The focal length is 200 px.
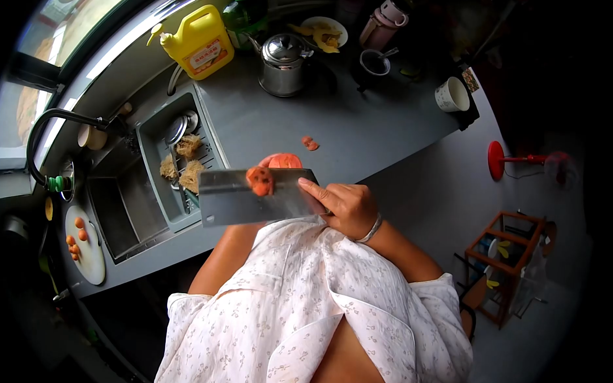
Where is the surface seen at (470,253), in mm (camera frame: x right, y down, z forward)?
(1766, 658, 1537)

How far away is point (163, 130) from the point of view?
53.3 cm

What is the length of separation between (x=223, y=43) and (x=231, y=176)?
0.383 m

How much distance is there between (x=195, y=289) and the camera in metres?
0.309

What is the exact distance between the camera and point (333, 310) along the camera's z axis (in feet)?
0.617

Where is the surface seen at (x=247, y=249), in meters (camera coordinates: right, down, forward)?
(-0.112, 0.112, 0.366)

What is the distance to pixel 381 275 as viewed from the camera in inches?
9.41

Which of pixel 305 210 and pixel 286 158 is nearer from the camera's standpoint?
pixel 305 210

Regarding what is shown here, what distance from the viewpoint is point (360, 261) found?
0.264 m

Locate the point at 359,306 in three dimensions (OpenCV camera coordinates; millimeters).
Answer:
(56, 118, 177)

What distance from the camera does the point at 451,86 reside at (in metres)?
0.451

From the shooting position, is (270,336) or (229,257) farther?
(229,257)

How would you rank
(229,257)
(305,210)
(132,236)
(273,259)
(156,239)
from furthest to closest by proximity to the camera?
(132,236), (156,239), (229,257), (305,210), (273,259)

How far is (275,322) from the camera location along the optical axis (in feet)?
0.556

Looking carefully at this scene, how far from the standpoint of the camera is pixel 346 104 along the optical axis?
514 mm

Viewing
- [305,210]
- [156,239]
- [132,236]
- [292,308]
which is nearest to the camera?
[292,308]

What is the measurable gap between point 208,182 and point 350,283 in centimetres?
22.7

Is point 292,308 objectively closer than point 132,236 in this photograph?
Yes

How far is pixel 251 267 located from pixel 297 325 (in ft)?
0.332

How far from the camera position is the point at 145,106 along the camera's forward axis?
482 mm

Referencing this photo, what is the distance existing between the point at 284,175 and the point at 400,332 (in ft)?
0.895

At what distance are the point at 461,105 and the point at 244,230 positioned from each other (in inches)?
28.50

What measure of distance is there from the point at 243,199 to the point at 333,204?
129mm
